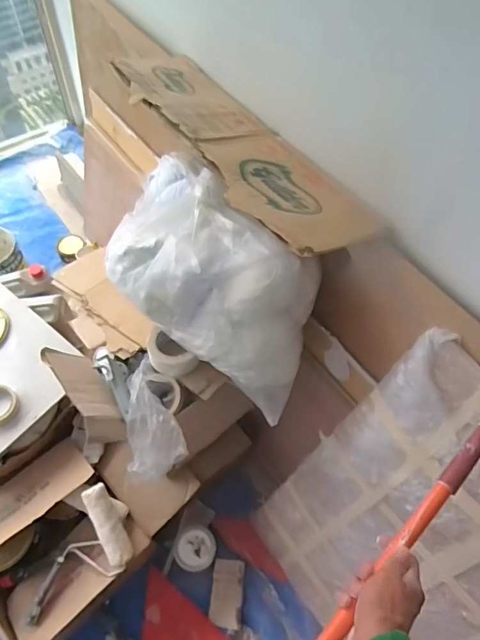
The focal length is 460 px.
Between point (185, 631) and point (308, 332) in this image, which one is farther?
point (185, 631)

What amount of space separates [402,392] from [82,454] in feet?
2.603

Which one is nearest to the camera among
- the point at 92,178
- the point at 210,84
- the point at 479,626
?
the point at 479,626

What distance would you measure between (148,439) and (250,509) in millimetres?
591

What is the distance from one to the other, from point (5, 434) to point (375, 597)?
3.031ft

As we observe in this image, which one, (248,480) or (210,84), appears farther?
(248,480)

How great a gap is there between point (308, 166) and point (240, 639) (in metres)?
1.159

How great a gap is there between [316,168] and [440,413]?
504mm

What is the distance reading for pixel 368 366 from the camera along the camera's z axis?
99.6cm

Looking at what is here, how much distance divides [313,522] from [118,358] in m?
0.601

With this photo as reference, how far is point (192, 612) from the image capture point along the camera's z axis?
1.202m

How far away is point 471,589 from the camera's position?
2.687 feet

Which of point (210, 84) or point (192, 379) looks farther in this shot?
point (210, 84)

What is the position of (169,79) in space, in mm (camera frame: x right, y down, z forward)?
(-150, -508, 978)

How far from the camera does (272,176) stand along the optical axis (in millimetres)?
849

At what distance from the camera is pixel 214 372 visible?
0.943 meters

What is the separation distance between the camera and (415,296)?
91.8cm

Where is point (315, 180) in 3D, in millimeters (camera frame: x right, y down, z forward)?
(142, -263, 872)

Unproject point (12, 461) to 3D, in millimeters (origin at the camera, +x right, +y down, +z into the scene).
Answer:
(-556, 347, 1130)

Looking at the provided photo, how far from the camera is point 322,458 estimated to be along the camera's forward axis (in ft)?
3.372

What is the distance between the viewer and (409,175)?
94.0 cm

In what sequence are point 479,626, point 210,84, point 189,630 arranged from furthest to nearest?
point 189,630
point 210,84
point 479,626

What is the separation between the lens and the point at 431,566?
863mm
